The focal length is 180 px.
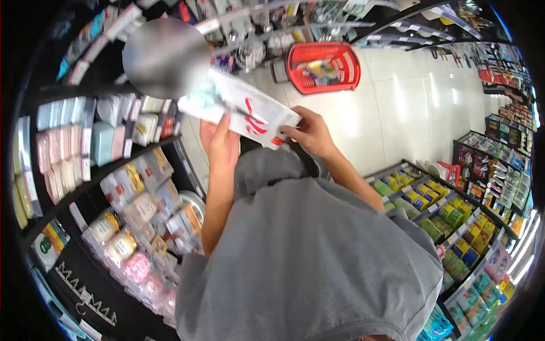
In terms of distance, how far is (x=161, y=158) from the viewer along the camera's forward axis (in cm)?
99.2

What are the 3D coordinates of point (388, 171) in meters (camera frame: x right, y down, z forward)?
(1.054, 0.006, 1.435)

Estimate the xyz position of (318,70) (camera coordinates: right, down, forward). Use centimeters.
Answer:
(27.9, -70.9, 105.9)

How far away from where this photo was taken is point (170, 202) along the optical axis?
983 millimetres

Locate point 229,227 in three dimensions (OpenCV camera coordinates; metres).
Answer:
(-0.080, 0.093, 0.267)

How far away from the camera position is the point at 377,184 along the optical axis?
1.354m

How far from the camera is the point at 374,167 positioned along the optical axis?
4.971ft

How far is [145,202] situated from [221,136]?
797 millimetres

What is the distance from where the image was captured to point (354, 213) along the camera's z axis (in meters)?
0.221

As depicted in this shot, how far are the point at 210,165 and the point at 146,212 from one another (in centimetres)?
74.7

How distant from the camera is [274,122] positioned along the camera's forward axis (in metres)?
0.331

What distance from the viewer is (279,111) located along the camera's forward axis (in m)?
0.316

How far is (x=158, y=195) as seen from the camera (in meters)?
0.871

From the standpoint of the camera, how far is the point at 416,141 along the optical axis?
1.625 metres

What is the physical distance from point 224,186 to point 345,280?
0.860 feet
